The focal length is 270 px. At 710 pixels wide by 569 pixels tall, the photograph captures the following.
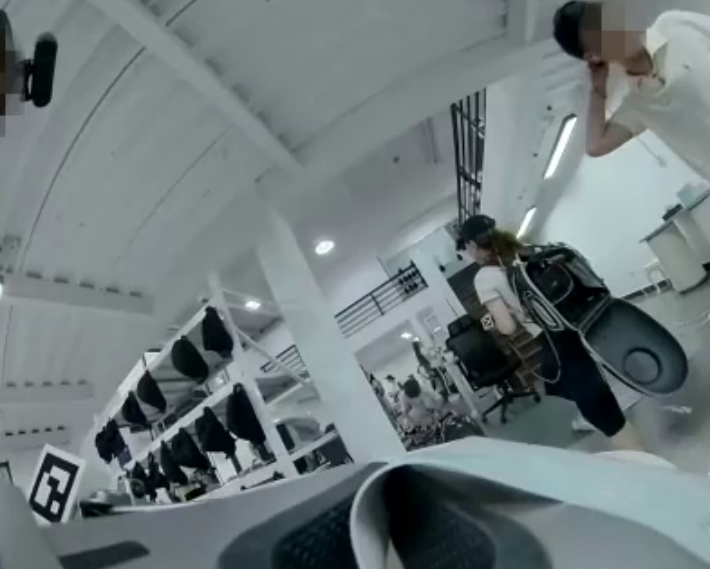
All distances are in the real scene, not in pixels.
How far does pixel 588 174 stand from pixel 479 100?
1851mm

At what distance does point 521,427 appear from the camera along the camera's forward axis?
1714 mm

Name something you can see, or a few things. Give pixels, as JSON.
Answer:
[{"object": "cloth", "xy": [618, 501]}]

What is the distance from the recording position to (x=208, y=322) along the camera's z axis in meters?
1.26

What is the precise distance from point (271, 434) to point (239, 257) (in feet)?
5.04

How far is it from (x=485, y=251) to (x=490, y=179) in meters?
3.14

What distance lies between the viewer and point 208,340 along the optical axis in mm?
1208

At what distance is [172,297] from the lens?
7.639 feet

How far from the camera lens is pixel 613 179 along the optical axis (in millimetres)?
2604

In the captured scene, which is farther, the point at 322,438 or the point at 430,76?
the point at 430,76

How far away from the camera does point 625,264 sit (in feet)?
9.73

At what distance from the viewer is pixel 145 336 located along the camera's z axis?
8.218ft

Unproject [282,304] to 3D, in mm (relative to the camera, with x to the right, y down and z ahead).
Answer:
(-460, 120, 1740)

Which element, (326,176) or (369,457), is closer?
(369,457)

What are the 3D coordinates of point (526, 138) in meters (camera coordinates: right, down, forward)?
(1.987, -1.854, 2.817)

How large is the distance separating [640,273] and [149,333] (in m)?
6.17

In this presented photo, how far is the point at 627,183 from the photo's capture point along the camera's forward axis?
7.829 feet

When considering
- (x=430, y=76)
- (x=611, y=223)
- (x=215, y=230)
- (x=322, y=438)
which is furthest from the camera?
(x=611, y=223)
